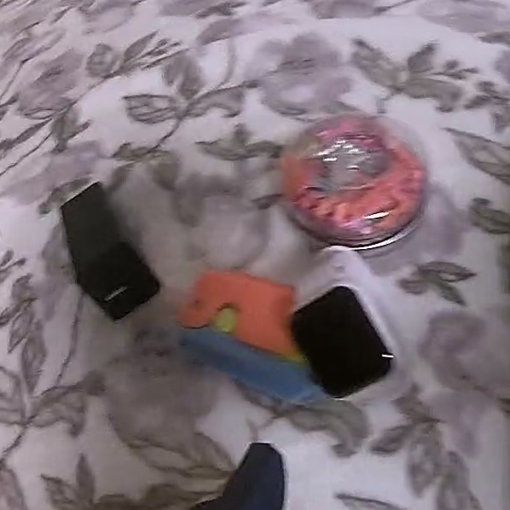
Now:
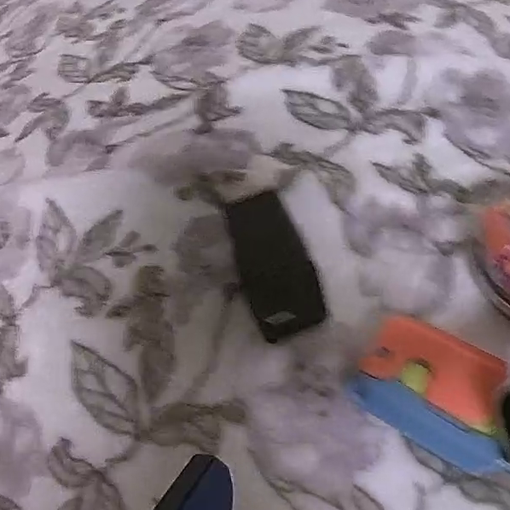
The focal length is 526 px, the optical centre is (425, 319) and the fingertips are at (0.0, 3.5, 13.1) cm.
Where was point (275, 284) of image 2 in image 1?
[105, 265]
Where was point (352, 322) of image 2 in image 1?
[181, 286]
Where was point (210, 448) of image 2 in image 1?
[78, 421]
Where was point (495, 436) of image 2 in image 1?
[302, 361]
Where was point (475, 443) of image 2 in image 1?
[287, 371]
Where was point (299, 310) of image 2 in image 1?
[131, 284]
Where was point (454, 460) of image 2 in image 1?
[276, 392]
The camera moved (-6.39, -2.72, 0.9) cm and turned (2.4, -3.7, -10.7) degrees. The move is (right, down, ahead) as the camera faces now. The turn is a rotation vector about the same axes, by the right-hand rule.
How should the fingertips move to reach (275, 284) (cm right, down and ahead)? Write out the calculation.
Match in image 1: (105, 265)
Lens distortion: too large to triangulate
Estimated depth ~ 18.9 cm
Right of the camera = (x - centre x) * depth / focal length = (275 - 425) * 18.9 / 526 = -5.4 cm
Down from the camera = (y - centre y) * depth / focal length = (284 - 319) * 18.9 / 526 = -1.3 cm
Offset = (right, down, depth) - fingertips = (-5.4, -1.3, 18.9) - (0.0, 3.5, 13.1) = (-5.4, -4.8, 5.8) cm
Between the fingers? no
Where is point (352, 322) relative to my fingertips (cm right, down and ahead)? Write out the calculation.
Match in image 1: (181, 286)
Lens distortion: too large to triangulate
Estimated depth ~ 23.0 cm
Right of the camera = (x - centre x) * depth / focal length = (352 - 425) * 23.0 / 526 = -3.2 cm
Down from the camera = (y - centre y) * depth / focal length = (322 - 319) * 23.0 / 526 = 0.1 cm
Offset = (right, down, depth) - fingertips = (-3.2, 0.1, 23.0) - (0.0, 3.5, 13.1) = (-3.2, -3.4, 9.9) cm
Between the fingers? no
